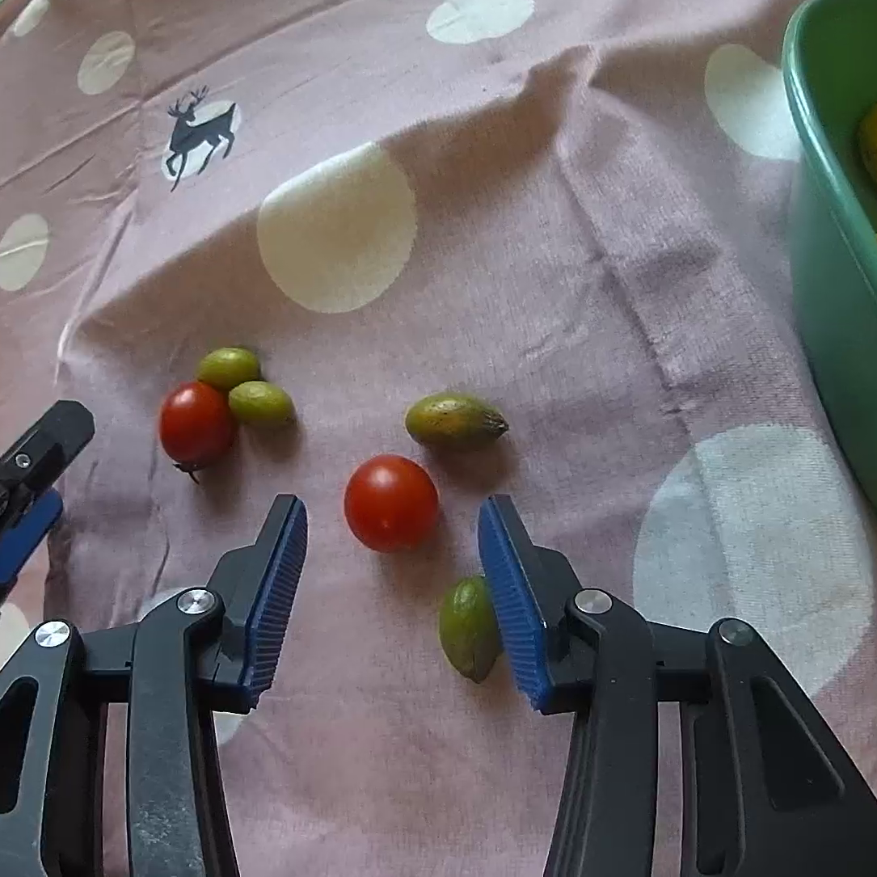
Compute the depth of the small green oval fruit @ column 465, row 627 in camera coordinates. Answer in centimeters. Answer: The small green oval fruit @ column 465, row 627 sits about 11.8 cm away.
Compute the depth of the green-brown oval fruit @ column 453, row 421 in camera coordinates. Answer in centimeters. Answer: The green-brown oval fruit @ column 453, row 421 sits about 14.2 cm away.
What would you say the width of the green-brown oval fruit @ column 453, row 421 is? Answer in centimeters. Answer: 1.7 cm or so.
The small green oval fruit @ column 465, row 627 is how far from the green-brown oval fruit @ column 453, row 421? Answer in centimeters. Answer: Looks like 5.8 cm.
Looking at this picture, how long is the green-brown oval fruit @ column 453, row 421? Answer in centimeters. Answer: My estimate is 3.1 cm.
